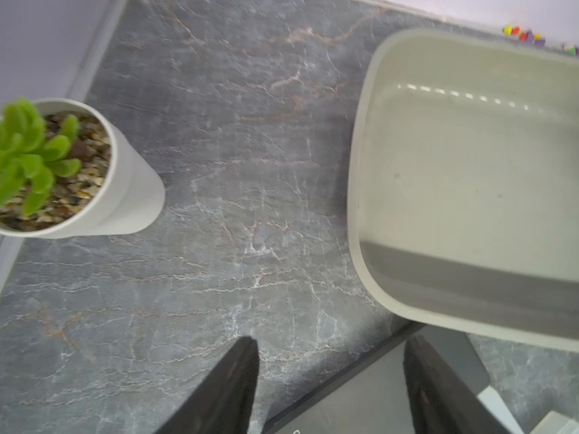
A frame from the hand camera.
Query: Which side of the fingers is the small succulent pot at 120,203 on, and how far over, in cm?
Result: I'd say 15.3cm to the left.
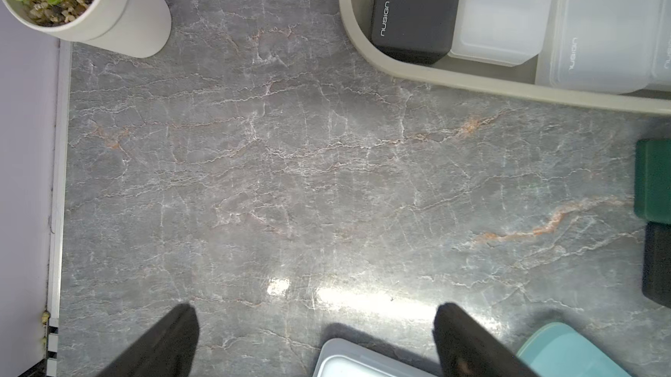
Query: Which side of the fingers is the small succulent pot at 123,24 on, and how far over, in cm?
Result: I'd say 15.2cm to the left.
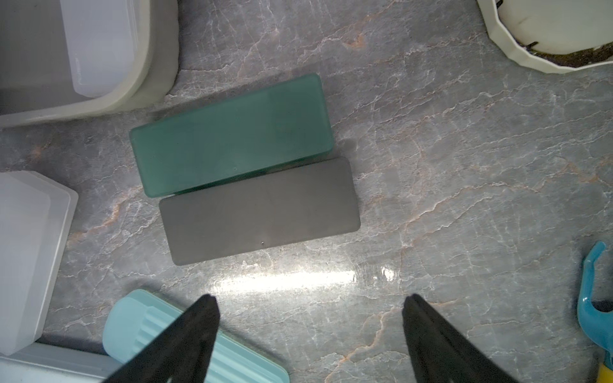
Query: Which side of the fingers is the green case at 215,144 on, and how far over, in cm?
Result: I'd say 8.7cm to the left.
